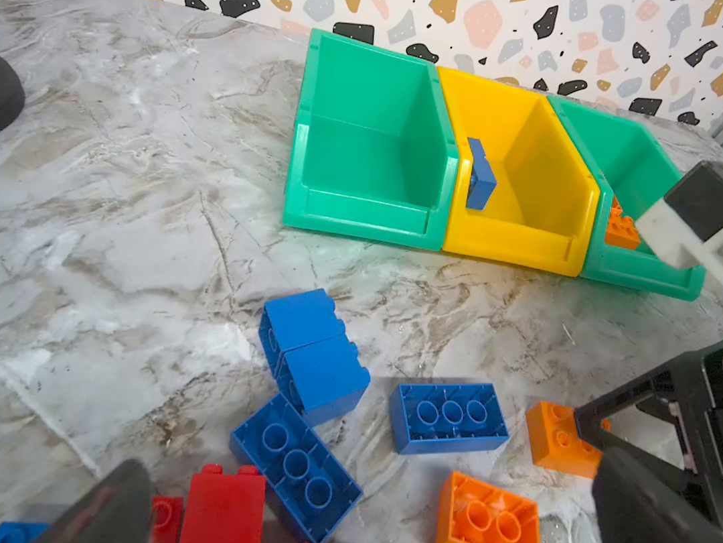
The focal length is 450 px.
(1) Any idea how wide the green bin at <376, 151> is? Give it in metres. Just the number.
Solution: 0.119
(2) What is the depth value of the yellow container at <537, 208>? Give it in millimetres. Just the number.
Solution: 421
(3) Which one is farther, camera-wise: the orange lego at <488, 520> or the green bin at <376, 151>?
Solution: green bin
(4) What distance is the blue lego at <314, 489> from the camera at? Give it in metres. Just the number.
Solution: 0.215
